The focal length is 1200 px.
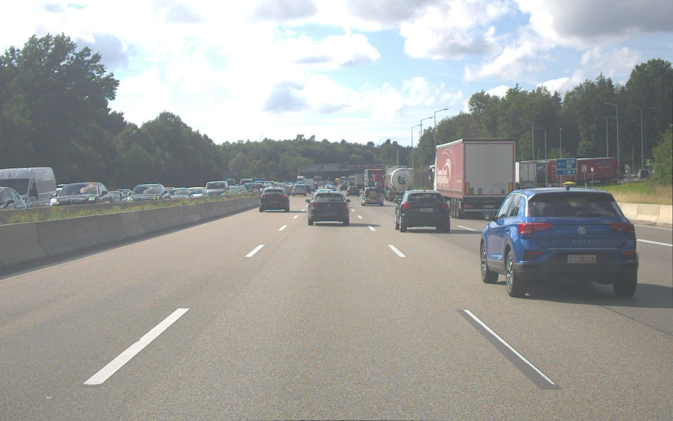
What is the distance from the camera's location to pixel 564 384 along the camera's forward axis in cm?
948

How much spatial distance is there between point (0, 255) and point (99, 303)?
6.85 metres

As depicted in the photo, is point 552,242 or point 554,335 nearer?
point 554,335

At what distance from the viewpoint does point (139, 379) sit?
31.6 ft

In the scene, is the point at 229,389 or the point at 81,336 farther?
the point at 81,336

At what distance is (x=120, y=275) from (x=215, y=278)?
1790 mm

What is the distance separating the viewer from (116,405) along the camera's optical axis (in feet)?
28.0

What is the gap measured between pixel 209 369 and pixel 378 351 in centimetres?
191

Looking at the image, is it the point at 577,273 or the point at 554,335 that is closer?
the point at 554,335

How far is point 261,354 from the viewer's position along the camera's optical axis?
11.0 m

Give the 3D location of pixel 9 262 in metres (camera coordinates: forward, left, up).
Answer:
(22.31, 6.03, -1.03)

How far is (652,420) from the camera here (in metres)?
7.99

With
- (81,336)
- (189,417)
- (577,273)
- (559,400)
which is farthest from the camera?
(577,273)

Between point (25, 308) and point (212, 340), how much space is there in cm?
392

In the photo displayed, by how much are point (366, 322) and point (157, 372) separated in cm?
418

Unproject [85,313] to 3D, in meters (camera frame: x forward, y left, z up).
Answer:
(14.57, 3.02, -1.29)

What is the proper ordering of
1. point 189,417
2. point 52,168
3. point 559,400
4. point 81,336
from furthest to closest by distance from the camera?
point 52,168 → point 81,336 → point 559,400 → point 189,417

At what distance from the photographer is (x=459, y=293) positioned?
17.7m

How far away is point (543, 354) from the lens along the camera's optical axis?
1117 centimetres

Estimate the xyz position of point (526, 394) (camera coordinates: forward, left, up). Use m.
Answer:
(8.91, -1.43, -1.39)

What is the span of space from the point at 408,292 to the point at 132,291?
410 cm

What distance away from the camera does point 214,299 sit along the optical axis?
16.5 metres

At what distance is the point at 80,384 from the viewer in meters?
9.44
